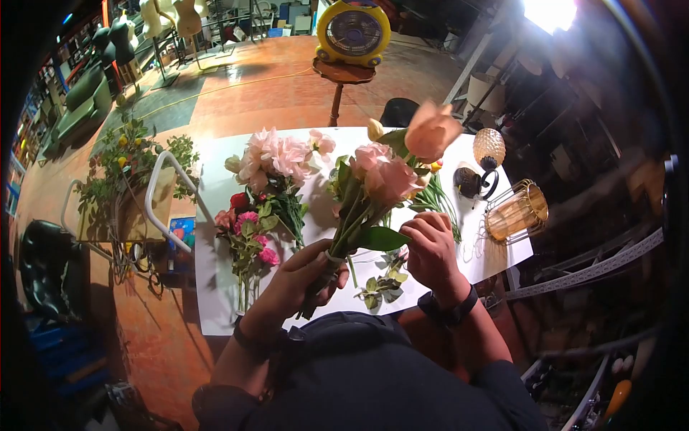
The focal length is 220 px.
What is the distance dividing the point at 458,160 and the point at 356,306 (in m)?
0.78

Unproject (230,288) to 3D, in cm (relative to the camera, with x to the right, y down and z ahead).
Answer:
(-32.6, 21.9, 54.6)

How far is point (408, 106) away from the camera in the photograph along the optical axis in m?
1.68

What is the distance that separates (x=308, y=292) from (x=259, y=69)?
2.61 metres

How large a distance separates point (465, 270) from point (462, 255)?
0.193ft

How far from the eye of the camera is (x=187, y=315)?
1027 millimetres

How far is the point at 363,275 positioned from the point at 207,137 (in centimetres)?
186.3

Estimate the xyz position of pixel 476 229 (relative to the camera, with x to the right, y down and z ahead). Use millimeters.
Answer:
(530, 68, 769)

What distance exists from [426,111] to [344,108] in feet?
6.43

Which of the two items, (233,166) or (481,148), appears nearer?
(233,166)

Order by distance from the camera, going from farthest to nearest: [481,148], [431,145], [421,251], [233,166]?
[481,148] > [233,166] > [421,251] > [431,145]

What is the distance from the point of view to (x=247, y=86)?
1.81 metres

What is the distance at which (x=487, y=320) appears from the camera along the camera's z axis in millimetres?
270

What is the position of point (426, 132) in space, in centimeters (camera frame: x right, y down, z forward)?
(7.4, -7.1, 17.9)

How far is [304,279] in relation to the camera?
253mm

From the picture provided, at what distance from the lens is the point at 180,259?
69.7 cm

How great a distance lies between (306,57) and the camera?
2172 millimetres

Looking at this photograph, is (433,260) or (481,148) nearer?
(433,260)

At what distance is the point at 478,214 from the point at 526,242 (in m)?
0.36

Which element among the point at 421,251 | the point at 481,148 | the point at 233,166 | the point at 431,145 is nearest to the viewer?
the point at 431,145

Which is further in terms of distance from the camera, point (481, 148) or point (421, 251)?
point (481, 148)

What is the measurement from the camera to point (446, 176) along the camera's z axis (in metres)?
0.85

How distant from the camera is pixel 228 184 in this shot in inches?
26.75
